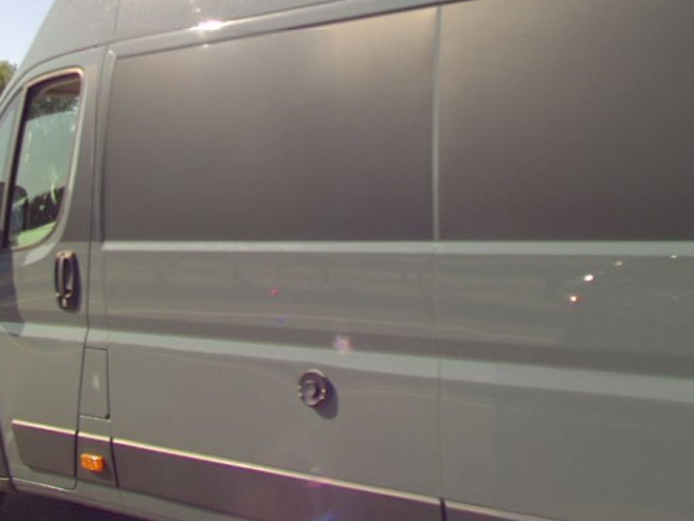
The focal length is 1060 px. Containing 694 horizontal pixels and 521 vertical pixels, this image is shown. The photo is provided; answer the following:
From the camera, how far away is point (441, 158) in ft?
9.75

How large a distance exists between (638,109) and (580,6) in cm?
32

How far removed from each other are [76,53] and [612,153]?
2.21 metres

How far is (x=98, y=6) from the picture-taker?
3.89 metres

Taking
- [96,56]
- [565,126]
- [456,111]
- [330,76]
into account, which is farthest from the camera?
[96,56]

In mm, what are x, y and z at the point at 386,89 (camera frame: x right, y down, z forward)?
(117, -506, 3197)

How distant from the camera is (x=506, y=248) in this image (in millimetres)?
2861

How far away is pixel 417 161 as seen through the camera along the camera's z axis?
118 inches

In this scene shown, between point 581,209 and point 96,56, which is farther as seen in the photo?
point 96,56

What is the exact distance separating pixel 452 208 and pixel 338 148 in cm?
48

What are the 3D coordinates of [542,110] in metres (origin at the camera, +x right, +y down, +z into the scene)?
(0.50, -0.38, 2.79)

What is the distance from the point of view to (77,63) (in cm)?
395

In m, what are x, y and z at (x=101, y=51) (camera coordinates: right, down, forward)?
(-0.93, -0.77, 3.87)

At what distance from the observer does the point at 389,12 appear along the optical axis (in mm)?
3091

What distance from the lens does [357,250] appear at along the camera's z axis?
123 inches

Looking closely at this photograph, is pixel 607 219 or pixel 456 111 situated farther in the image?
pixel 456 111

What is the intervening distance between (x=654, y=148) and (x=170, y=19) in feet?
5.69

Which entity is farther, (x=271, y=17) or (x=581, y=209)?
(x=271, y=17)

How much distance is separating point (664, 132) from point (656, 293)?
37cm

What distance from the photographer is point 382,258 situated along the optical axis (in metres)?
3.03

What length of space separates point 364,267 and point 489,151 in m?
0.50

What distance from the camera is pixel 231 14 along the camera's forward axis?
3.45m

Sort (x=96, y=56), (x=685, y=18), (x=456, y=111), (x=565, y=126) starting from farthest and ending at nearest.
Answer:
(x=96, y=56) > (x=456, y=111) > (x=565, y=126) > (x=685, y=18)
